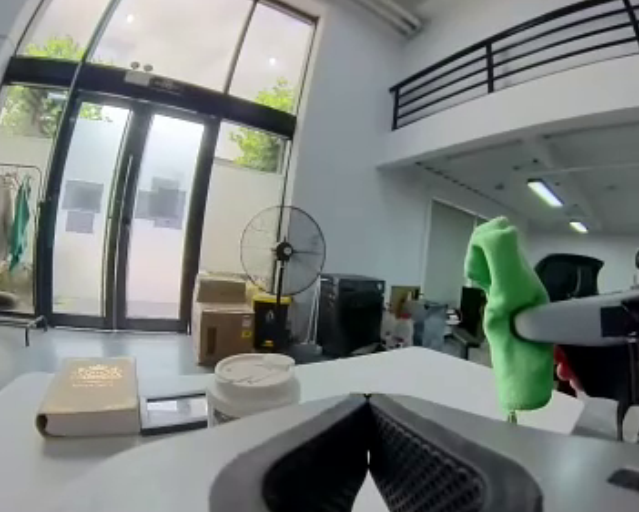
(1) Are the camera and the point at (379, 194) separated by more than 7.8 m?
Solution: No.
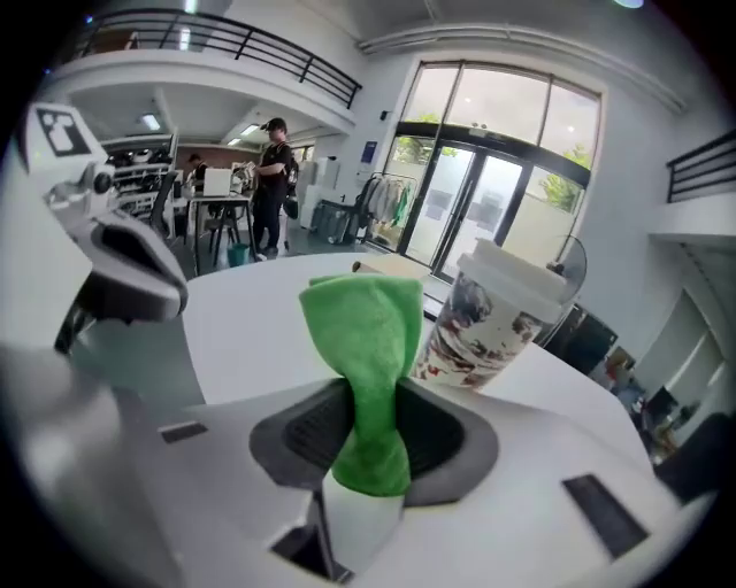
(2) Are the camera and the point at (472, 369) separated by more than 0.08 m?
Solution: Yes.
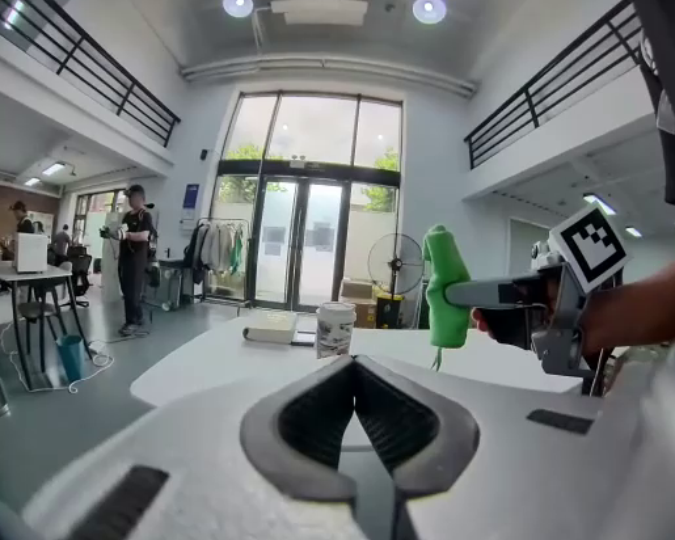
(3) Are the camera and the point at (312, 228) separated by more than 2 m?
Solution: Yes.
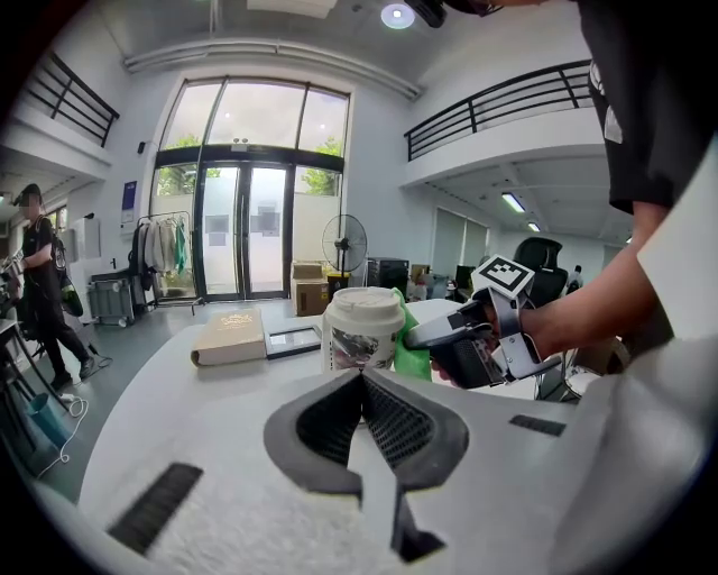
(4) Are the camera and the point at (461, 200) separated by more than 8 m?
Solution: No.
